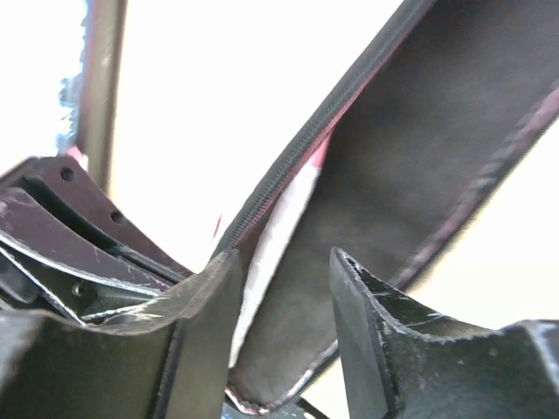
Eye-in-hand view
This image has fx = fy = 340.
**how far away is pixel <255, 344> from pixel <415, 146>
(A) 190 mm
(B) 108 mm
(C) 35 mm
(D) 61 mm**
A

**How far away from the viewer does pixel <372, 200> sit?
(A) 124 mm
(B) 386 mm
(C) 219 mm**
C

**Now find how far pixel <530, 96> is from pixel <431, 200>.
(A) 106 mm
(B) 69 mm**
B

**For my depth test, please say which of pixel <507, 35> and pixel <255, 344> is the farther object.
(A) pixel <507, 35>
(B) pixel <255, 344>**
B

